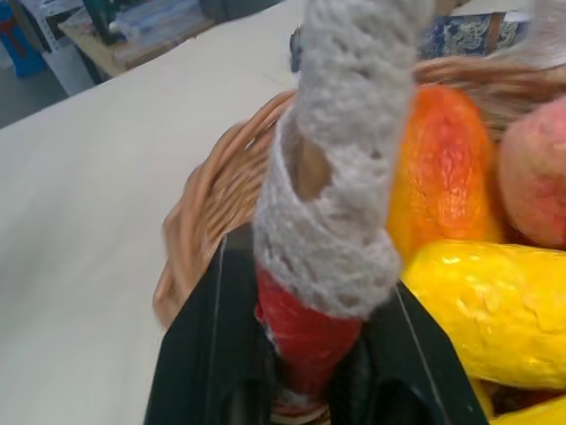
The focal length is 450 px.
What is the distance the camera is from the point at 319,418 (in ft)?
0.273

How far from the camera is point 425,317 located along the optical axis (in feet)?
0.227

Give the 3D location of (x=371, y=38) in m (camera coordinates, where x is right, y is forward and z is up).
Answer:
(0.010, 0.051, 0.020)

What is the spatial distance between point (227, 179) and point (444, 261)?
0.106 metres

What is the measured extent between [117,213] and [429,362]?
368mm

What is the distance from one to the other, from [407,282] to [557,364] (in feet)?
0.146

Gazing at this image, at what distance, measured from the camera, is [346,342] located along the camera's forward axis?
0.203 feet

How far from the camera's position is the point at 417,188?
0.179m

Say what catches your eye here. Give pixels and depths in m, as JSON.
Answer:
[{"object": "handle", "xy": [301, 328], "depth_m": 0.060}]

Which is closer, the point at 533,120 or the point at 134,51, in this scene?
the point at 533,120

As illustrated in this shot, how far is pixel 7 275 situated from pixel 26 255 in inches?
0.88

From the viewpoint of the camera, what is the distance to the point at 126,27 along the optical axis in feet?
3.526

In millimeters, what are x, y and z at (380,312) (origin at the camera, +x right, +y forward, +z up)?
(14, 67, -15)

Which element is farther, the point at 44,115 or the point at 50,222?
the point at 44,115

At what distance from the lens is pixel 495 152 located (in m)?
0.193

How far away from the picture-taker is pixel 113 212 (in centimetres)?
39.4

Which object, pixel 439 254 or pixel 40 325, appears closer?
pixel 439 254

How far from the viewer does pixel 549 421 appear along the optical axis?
0.121 metres
